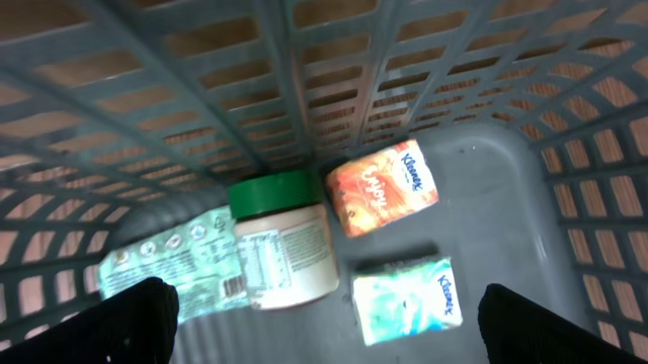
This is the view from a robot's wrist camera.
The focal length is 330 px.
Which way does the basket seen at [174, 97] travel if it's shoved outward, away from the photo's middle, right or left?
left
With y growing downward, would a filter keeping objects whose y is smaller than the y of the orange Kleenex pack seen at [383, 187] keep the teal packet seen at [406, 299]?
no
